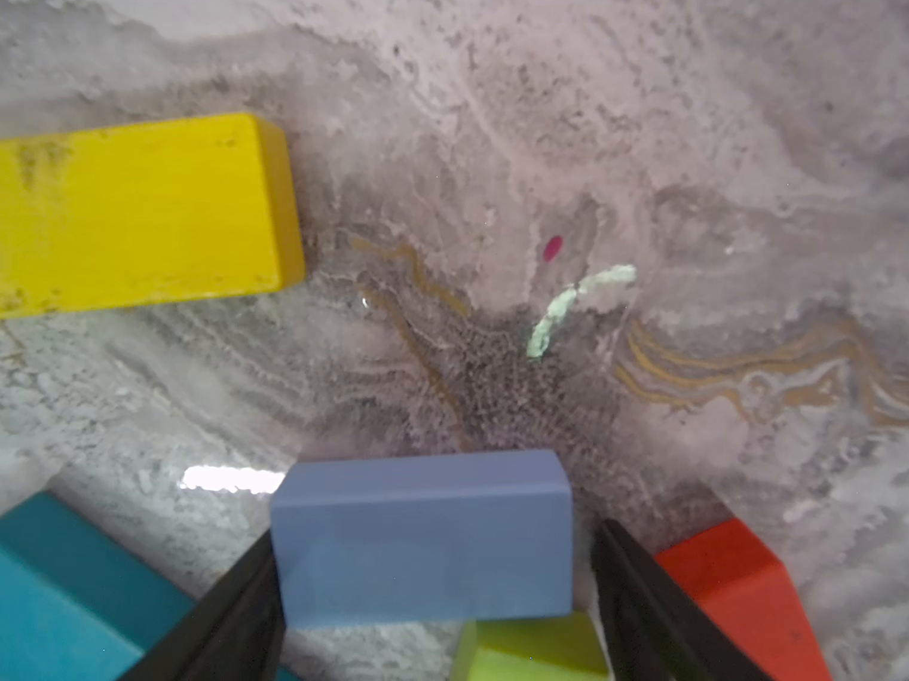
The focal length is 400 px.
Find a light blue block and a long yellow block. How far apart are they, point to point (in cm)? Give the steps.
Light blue block: pixel (406, 537), depth ≈ 8.0 cm
Long yellow block: pixel (135, 214), depth ≈ 7.0 cm
Gap across the image ≈ 7.4 cm
Depth gap = 8.0 - 7.0 = 1.0 cm
Total distance = sqrt(gap across the image^2 + depth gap^2) = sqrt(7.4^2 + 1.0^2) = 7.5 cm
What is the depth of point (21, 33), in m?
0.08
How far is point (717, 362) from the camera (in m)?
0.09
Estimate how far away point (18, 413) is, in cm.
9.3
